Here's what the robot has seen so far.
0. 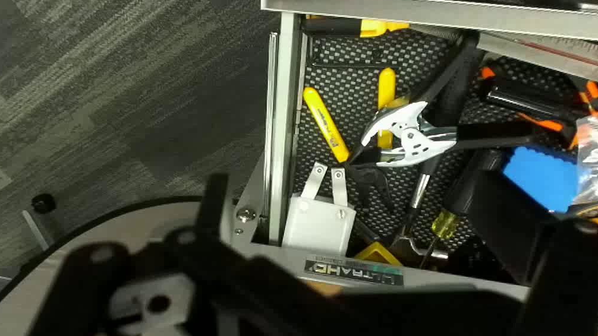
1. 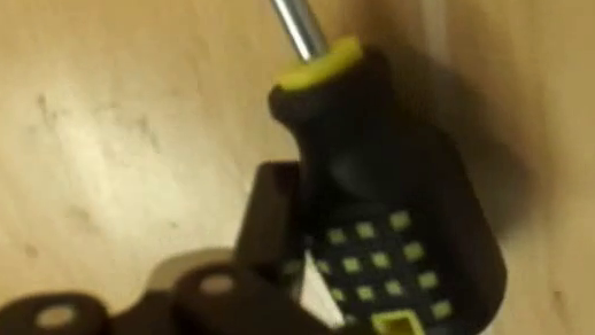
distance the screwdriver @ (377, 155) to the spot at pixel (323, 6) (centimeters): 3.7
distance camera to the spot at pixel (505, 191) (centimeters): 18.4
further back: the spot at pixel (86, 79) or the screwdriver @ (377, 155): spot at pixel (86, 79)
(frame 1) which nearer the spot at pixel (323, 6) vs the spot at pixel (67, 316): spot at pixel (67, 316)
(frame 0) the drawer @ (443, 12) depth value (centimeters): 30.9
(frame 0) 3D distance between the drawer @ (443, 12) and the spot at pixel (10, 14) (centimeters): 136.5
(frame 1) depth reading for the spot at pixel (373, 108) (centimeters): 15.8
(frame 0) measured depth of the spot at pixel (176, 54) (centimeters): 122.1
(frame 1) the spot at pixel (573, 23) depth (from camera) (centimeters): 16.1
